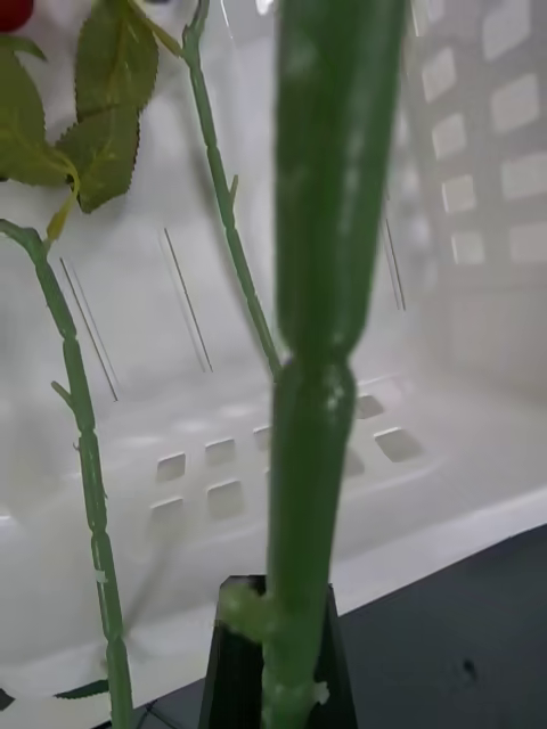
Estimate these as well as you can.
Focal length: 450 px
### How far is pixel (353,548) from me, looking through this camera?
14.7 centimetres

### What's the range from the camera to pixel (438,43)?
18.5 centimetres

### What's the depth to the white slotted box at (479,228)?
19.7 centimetres

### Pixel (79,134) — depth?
18.1 centimetres

